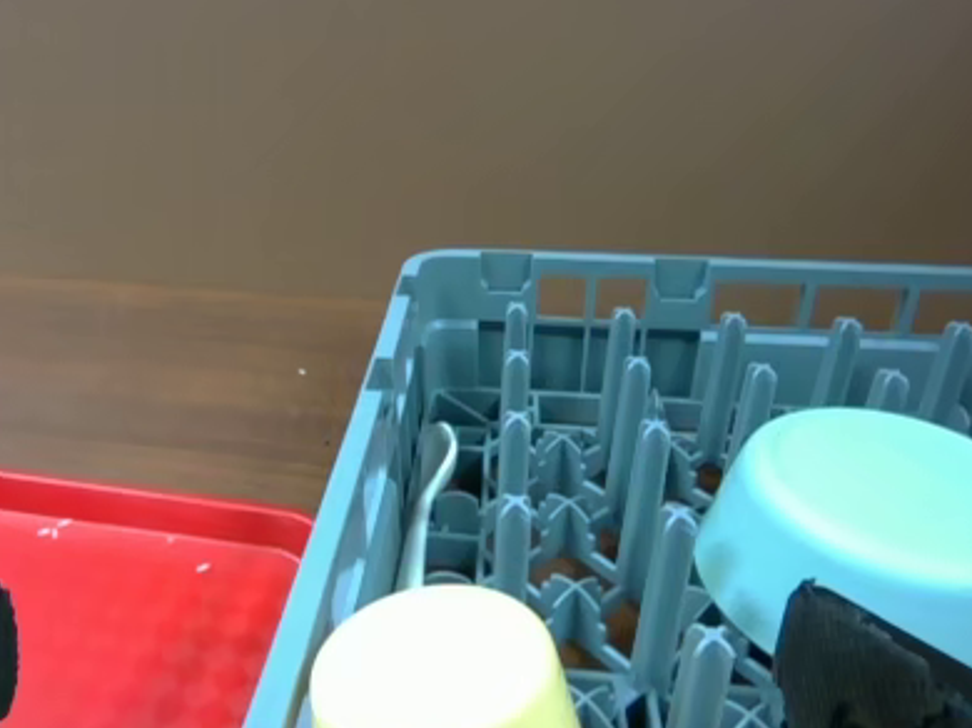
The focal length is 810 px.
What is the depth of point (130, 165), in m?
0.646
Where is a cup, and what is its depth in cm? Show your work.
Location: (437, 686)
Edges: (310, 681), (564, 681)
Span in pixels = 564 - 310 = 254 px
Actual span ≈ 5.6 cm
Depth = focal length · actual span / span in pixels = 810 · 5.6 / 254 = 17.9 cm
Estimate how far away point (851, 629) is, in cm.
8.1
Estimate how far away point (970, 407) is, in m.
0.423
